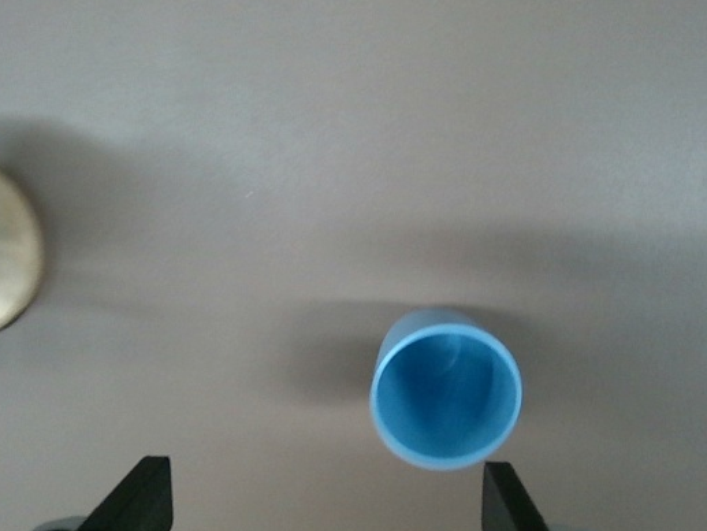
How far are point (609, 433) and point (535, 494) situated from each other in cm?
7.3

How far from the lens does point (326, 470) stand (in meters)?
0.40

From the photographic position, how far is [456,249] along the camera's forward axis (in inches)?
14.55

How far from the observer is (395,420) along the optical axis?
0.30 m

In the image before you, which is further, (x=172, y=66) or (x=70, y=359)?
(x=70, y=359)

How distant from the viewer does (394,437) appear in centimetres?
28.4

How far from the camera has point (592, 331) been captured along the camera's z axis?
0.37 meters

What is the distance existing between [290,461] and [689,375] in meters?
0.30

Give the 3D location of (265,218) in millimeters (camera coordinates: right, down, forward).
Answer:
(-61, -32, 371)

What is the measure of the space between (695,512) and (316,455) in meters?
0.29

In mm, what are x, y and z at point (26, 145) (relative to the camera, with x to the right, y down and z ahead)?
(-225, -82, 370)

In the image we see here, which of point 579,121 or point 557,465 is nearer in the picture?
point 579,121

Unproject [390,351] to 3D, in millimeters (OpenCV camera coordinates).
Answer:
(20, 46, 281)

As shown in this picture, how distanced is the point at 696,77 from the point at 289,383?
34.7 cm

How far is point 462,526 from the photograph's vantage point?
0.40 meters

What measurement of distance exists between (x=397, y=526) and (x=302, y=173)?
0.28 metres

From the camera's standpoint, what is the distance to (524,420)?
385mm

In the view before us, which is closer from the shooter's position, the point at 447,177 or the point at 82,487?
the point at 447,177

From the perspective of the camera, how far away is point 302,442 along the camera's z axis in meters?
0.39

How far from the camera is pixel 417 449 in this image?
292 millimetres

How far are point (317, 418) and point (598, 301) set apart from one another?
8.63 inches
